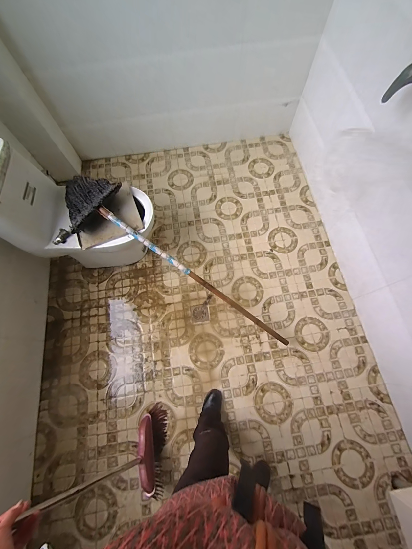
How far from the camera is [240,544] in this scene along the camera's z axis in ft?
0.681

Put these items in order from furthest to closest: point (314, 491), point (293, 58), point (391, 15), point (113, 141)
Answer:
1. point (113, 141)
2. point (293, 58)
3. point (314, 491)
4. point (391, 15)

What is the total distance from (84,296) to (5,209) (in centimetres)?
61.8

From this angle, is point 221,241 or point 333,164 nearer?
point 333,164

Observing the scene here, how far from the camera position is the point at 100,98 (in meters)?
1.378

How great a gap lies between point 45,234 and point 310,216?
150.0 cm

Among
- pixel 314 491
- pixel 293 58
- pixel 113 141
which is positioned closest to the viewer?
pixel 314 491

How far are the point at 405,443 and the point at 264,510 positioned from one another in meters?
1.111

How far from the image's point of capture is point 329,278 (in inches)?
51.77

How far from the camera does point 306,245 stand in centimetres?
139.9

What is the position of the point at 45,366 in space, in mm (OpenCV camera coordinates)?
(-878, 506, 1223)

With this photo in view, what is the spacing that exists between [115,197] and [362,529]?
1808 millimetres

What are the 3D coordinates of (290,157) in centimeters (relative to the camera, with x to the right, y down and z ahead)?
(61.4, -85.6, 162.8)

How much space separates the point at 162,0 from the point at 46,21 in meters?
0.582

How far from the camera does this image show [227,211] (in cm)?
151.1

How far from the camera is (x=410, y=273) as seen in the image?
3.005ft

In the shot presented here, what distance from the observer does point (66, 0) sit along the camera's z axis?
103.2 centimetres

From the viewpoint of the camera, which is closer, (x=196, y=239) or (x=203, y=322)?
(x=203, y=322)

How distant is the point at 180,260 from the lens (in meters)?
1.409

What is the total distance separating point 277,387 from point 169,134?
1.807 metres

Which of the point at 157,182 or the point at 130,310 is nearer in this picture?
the point at 130,310

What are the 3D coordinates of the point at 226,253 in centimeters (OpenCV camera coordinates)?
(13.1, -13.3, 140.4)

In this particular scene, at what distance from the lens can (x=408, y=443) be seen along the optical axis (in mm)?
1012
